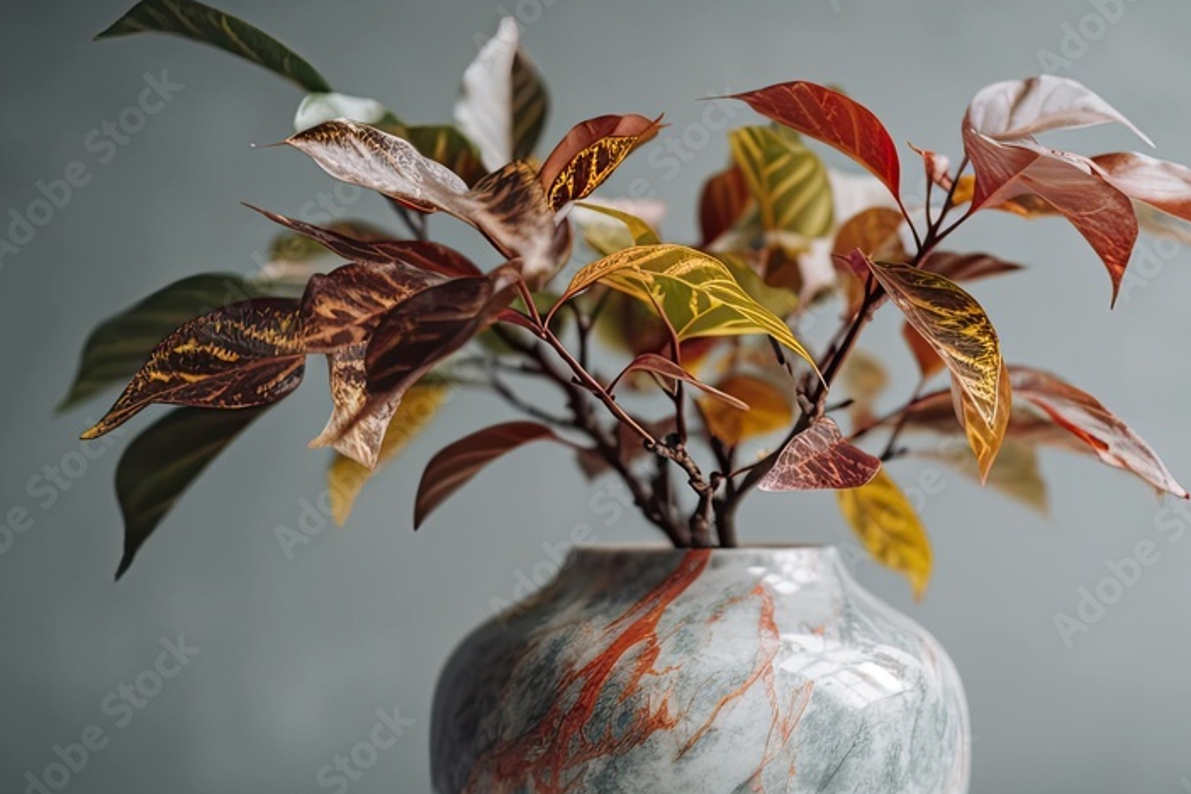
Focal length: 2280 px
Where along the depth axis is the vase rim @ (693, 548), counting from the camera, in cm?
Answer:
91.1 centimetres
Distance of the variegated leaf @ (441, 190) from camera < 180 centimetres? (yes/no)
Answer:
yes
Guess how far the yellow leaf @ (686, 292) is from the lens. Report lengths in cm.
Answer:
83.9 centimetres
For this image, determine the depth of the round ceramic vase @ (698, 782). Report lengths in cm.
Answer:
84.5 centimetres
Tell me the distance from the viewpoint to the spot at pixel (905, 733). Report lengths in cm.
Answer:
88.3 centimetres
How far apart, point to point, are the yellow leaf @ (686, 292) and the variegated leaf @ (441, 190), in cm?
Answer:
10.7 centimetres
